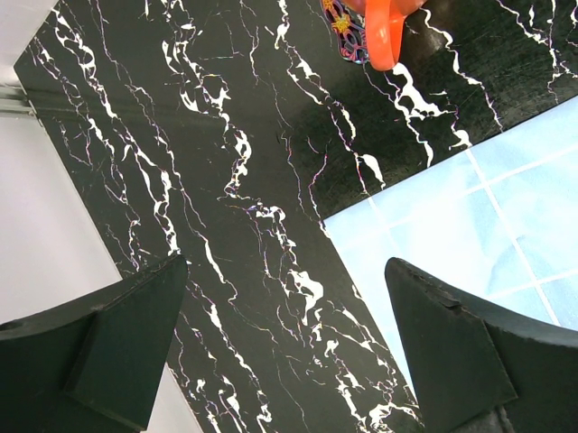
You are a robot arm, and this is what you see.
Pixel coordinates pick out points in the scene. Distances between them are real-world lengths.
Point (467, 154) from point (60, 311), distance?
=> about 26.6 centimetres
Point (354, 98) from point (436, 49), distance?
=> about 6.8 centimetres
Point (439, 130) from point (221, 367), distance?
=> about 34.1 centimetres
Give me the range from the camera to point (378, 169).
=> about 29.1 centimetres
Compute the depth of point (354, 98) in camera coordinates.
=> about 28.7 centimetres
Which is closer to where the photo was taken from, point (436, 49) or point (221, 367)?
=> point (436, 49)
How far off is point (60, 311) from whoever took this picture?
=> about 8.4 centimetres
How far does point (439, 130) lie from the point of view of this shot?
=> about 26.6 centimetres
